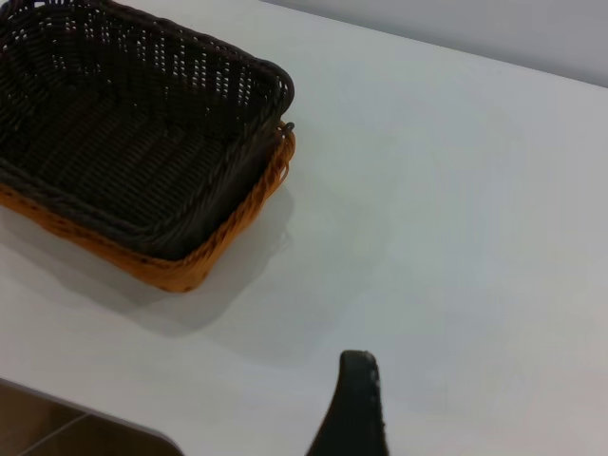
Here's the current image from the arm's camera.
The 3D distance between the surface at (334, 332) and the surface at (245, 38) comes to 37.6 cm.
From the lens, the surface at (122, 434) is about 45.8 cm away.
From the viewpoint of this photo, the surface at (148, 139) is 58.7 cm away.
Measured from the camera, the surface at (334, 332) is 49.7 cm away.
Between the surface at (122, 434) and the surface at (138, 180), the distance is 23.3 cm.
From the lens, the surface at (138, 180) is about 56.0 cm away.
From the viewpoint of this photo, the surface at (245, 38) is 68.2 cm away.
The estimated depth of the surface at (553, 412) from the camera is 47.2 cm.
